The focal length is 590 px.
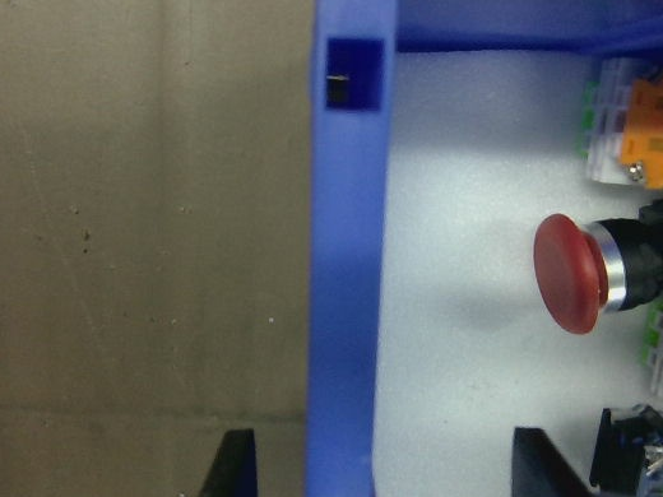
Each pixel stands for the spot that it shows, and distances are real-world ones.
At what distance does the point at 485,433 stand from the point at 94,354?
16.0 centimetres

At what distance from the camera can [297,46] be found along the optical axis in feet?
0.708

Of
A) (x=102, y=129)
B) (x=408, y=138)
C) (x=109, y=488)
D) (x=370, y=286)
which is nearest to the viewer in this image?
(x=370, y=286)

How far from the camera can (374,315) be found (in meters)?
0.098

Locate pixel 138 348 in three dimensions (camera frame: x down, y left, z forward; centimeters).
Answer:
(4.1, 7.9, 24.3)

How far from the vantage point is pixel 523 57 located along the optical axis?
0.192 m

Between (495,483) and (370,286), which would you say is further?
(495,483)

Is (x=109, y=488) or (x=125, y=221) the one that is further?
(x=109, y=488)

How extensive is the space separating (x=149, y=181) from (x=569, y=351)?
17.0 cm

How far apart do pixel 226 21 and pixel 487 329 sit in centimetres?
14.7

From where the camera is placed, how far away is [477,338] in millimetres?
216

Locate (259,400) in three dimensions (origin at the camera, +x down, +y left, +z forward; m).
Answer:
(0.064, 0.030, 0.250)

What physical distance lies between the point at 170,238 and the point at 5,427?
110 mm

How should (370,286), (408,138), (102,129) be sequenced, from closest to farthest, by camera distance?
1. (370,286)
2. (408,138)
3. (102,129)

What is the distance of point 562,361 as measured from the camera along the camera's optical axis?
0.219 metres

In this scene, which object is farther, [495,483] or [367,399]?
[495,483]

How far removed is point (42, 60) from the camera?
8.47 inches

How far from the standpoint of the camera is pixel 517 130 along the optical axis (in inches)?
7.74

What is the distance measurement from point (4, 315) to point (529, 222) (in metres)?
0.206

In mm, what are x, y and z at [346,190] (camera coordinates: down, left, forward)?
(-9, -2, 93)

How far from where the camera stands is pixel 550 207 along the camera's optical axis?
8.02 inches

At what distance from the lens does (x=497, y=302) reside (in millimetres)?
212

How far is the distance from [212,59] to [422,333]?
0.127 m
